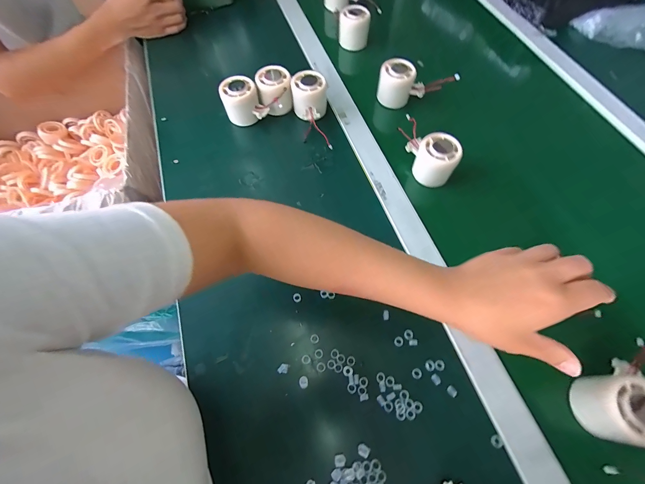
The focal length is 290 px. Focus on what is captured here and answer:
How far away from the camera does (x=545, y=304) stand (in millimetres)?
217

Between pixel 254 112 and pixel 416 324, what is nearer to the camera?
pixel 416 324

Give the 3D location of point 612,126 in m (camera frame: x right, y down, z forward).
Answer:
(0.509, -0.203, 0.506)

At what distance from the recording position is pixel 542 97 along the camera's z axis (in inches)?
20.28

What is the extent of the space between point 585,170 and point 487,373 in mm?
471

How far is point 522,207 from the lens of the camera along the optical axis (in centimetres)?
59.1

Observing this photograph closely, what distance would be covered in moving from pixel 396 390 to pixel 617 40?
0.866 meters

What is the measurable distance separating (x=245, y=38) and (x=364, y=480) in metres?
0.869

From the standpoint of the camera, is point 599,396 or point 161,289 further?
point 599,396

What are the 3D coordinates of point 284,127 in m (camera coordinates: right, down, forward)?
(-0.068, -0.208, 0.523)

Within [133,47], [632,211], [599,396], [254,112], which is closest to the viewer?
[599,396]

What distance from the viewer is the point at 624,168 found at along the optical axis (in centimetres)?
51.5

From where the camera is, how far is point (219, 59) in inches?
27.40

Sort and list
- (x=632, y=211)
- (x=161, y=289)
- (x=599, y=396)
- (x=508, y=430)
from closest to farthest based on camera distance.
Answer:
(x=161, y=289) < (x=599, y=396) < (x=508, y=430) < (x=632, y=211)

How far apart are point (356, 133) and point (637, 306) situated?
55.8 cm

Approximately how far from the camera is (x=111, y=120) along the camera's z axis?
737mm

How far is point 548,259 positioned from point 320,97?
1.246 ft

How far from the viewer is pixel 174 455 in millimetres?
195

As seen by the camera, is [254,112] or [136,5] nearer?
[254,112]

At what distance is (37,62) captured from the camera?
0.572m

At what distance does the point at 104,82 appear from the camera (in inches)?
25.27

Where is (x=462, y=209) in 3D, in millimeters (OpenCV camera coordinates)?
(300, -69, 619)

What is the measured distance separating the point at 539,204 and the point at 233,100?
23.89 inches
